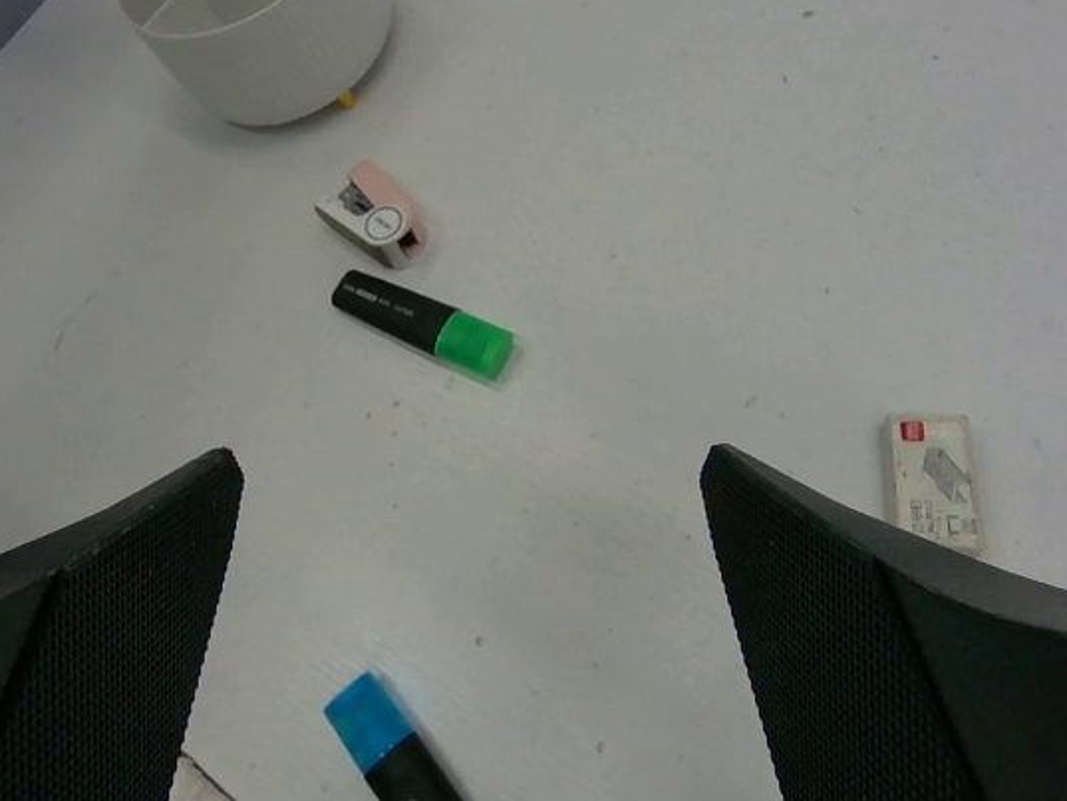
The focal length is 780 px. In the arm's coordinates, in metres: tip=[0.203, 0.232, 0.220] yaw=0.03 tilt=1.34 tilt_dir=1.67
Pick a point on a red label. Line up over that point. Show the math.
Red label: at (913, 430)
Where the gripper would land: (611, 606)
Gap right in the image ≈ 0.129 m
Gap up in the image ≈ 0.061 m
Image right, in the arm's axes = (cos(yaw), sin(yaw)) = (cos(0.03), sin(0.03)) = (1.000, 0.030)
Image up, in the arm's axes = (-sin(yaw), cos(yaw)) = (-0.030, 1.000)
Move = gap right × image right + gap up × image up = 0.129 × (1.000, 0.030) + 0.061 × (-0.030, 1.000) = (0.127, 0.065) m
Target = tip + move = (0.203, 0.232) + (0.127, 0.065) = (0.330, 0.297) m
Distance to move = √(0.127² + 0.065²) = 0.143 m
Already lined up (within 0.02 m)? 0.143 ≥ 0.02, so no
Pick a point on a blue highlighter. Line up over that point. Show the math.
Blue highlighter: at (388, 756)
Where the gripper would land: (611, 606)
Gap right in the image ≈ -0.092 m
Gap up in the image ≈ -0.057 m
Image right, in the arm's axes = (cos(yaw), sin(yaw)) = (cos(0.03), sin(0.03)) = (1.000, 0.030)
Image up, in the arm's axes = (-sin(yaw), cos(yaw)) = (-0.030, 1.000)
Move = gap right × image right + gap up × image up = -0.092 × (1.000, 0.030) + (-0.057) × (-0.030, 1.000) = (-0.090, -0.060) m
Target = tip + move = (0.203, 0.232) + (-0.090, -0.060) = (0.113, 0.172) m
Distance to move = √((-0.090)² + (-0.060)²) = 0.108 m
Already lined up (within 0.02 m)? 0.108 ≥ 0.02, so no
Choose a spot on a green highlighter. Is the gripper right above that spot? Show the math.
Green highlighter: at (422, 320)
Where the gripper would land: (611, 606)
Gap right in the image ≈ -0.083 m
Gap up in the image ≈ 0.140 m
Image right, in the arm's axes = (cos(yaw), sin(yaw)) = (cos(0.03), sin(0.03)) = (1.000, 0.030)
Image up, in the arm's axes = (-sin(yaw), cos(yaw)) = (-0.030, 1.000)
Move = gap right × image right + gap up × image up = -0.083 × (1.000, 0.030) + 0.140 × (-0.030, 1.000) = (-0.087, 0.138) m
Target = tip + move = (0.203, 0.232) + (-0.087, 0.138) = (0.116, 0.370) m
Distance to move = √((-0.087)² + 0.138²) = 0.163 m
Lined up (within 0.02 m)? 0.163 ≥ 0.02, so no
